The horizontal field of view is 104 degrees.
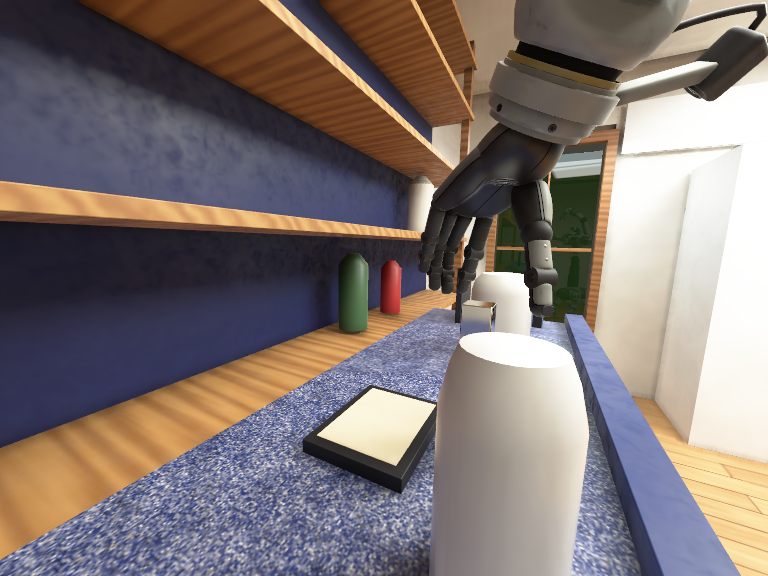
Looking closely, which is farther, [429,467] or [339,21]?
[339,21]

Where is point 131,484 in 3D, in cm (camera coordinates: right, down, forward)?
(-31.9, 24.8, 38.1)

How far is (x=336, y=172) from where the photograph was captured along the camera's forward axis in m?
1.167

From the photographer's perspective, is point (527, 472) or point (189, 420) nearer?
point (527, 472)

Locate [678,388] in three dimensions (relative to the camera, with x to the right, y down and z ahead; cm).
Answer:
(210.3, 71.8, 214.9)

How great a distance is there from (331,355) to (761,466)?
2685 mm

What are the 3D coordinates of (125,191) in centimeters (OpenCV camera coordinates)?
(-50.3, -18.8, 58.6)

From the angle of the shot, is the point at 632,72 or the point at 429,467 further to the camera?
the point at 632,72

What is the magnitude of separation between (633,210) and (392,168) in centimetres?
216.0

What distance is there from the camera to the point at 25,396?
492mm

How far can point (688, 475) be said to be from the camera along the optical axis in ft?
5.562

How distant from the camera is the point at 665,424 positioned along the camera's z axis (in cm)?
218.4

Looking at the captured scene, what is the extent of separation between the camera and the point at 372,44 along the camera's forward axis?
1.213m

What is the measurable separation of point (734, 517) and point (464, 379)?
2268 mm

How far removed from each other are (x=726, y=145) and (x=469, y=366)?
3.256 m

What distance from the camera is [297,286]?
3.379 feet

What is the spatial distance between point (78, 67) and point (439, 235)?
2.327 feet

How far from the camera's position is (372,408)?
0.523 m

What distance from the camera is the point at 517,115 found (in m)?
0.156

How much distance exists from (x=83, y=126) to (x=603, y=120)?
76.3 cm

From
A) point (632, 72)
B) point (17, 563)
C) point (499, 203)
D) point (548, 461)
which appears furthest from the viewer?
point (632, 72)

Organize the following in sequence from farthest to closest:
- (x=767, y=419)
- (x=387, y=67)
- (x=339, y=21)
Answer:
(x=767, y=419) → (x=387, y=67) → (x=339, y=21)

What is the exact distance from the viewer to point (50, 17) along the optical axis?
481 millimetres
